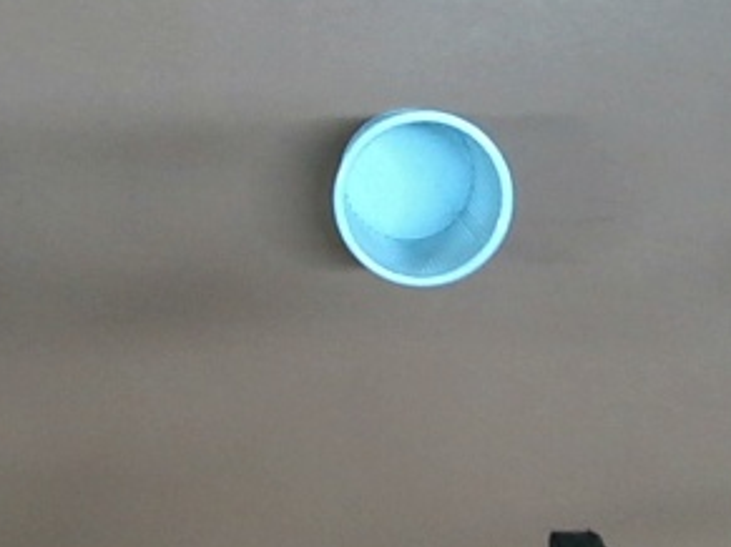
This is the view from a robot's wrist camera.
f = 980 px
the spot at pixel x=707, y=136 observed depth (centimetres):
58.4
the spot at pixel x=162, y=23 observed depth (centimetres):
55.7
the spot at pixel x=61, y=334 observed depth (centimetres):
60.4
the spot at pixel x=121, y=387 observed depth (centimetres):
61.4
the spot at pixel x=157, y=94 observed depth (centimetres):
56.8
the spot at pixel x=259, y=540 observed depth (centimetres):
64.4
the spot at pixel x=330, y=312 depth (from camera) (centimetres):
60.5
